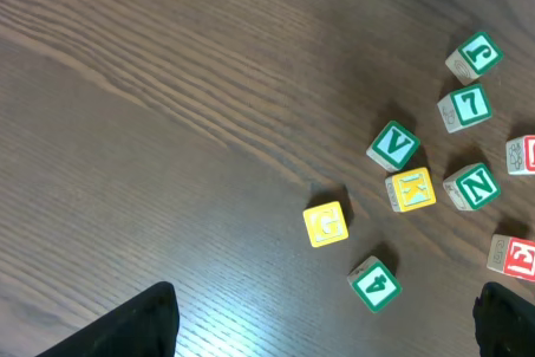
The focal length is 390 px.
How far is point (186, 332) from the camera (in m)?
0.320
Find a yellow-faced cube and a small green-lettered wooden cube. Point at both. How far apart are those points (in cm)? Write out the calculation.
Yellow-faced cube: at (325, 218), depth ≈ 30.4 cm
Small green-lettered wooden cube: at (464, 105), depth ≈ 31.7 cm
Offset across the image ≈ 14.7 cm
Depth offset = 31.7 − 30.4 = 1.3 cm
Distance = √(offset across the image² + depth offset²) = √(14.7² + 1.3²) = 14.8 cm
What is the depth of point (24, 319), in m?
0.316
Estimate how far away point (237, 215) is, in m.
0.331
